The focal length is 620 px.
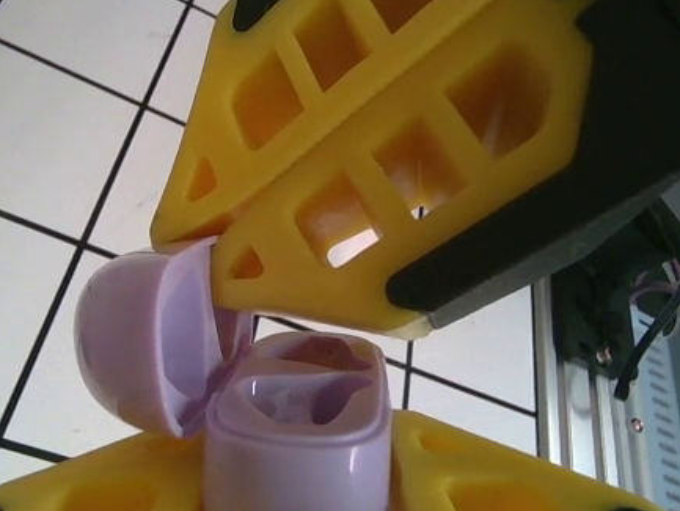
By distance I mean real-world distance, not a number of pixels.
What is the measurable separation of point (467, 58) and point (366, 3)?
0.015 metres

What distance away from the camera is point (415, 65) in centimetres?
7.3

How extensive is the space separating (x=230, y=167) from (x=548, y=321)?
0.408 m

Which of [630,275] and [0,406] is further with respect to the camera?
[630,275]

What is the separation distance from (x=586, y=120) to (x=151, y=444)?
0.209ft

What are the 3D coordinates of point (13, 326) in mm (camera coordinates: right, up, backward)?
(-151, -33, -278)

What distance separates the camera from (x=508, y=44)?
0.069m

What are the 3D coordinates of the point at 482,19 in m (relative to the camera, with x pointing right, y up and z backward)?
(0.016, 0.027, -0.070)

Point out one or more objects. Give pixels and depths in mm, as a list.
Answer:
- lilac charging case [297,464]: 61 mm

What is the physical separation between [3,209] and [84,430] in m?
0.115

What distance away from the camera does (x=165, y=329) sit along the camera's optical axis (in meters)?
0.071

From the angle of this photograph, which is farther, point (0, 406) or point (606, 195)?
point (0, 406)

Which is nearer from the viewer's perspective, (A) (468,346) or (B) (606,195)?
(B) (606,195)

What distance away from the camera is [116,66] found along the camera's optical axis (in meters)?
0.363

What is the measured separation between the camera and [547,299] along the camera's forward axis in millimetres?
464

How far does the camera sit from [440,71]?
0.072 m

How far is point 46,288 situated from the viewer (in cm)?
29.3

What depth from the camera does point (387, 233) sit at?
0.245 feet
